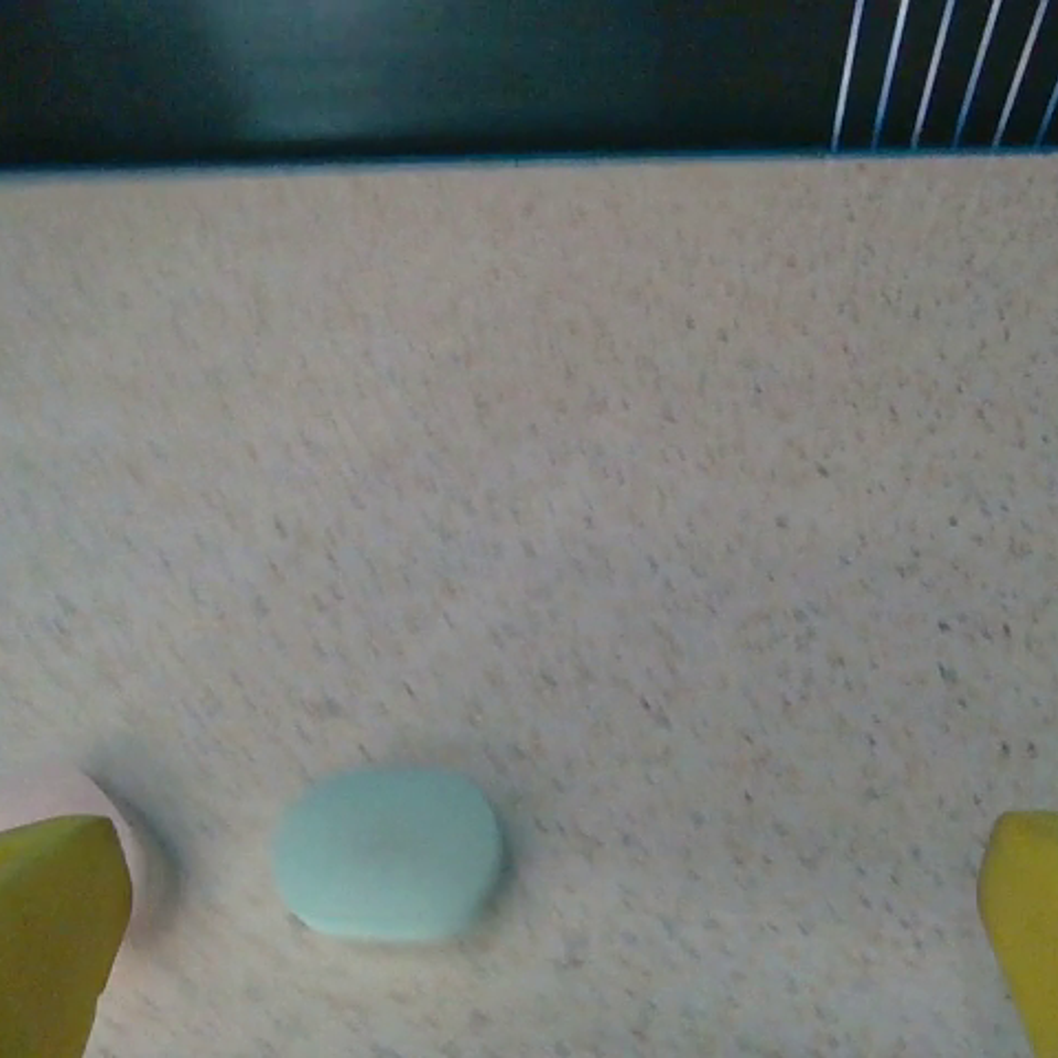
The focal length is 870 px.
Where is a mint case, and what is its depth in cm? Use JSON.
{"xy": [391, 854], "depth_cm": 21.6}
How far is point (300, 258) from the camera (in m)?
0.393
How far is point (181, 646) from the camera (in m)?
0.284
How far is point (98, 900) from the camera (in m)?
0.088
